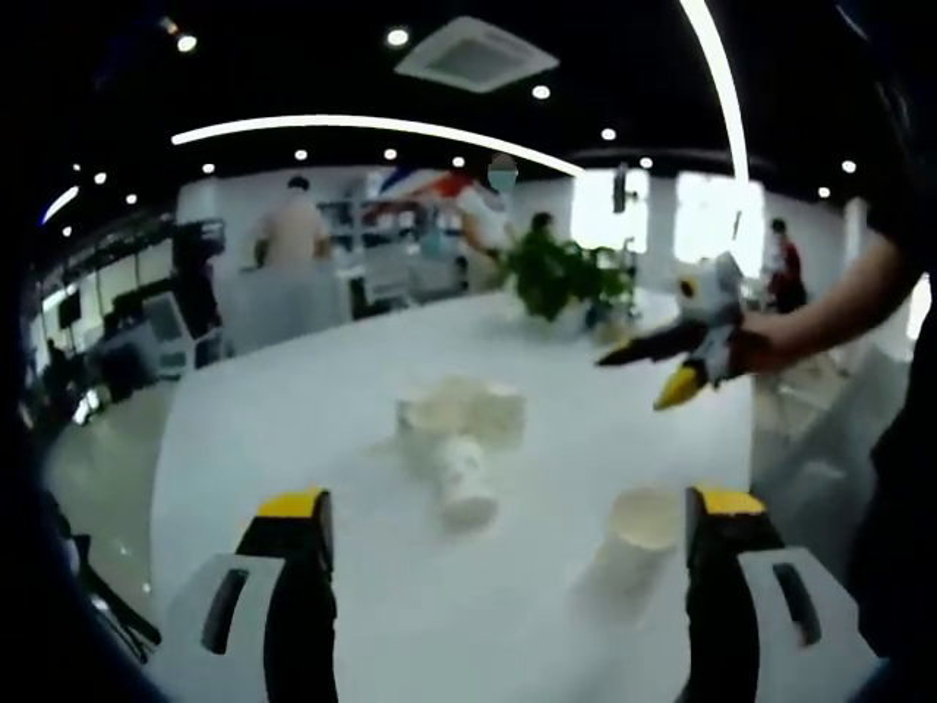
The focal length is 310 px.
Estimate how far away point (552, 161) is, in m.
4.65
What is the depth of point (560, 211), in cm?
554.7
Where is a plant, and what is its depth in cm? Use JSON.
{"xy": [554, 274], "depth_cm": 76.1}
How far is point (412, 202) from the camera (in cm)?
489.4
